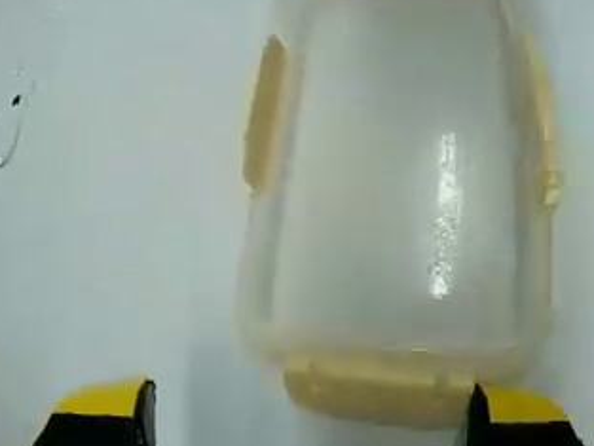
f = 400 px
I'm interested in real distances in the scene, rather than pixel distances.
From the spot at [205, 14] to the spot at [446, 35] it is 13.4 centimetres.
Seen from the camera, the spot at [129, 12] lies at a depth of 23.0 centimetres.
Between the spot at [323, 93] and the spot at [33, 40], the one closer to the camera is the spot at [323, 93].
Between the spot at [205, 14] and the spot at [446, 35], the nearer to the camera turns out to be the spot at [446, 35].
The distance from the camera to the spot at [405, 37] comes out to 16.0 centimetres.
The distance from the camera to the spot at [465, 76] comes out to 14.7 centimetres.
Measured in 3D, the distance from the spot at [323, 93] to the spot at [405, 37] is 4.6 centimetres.
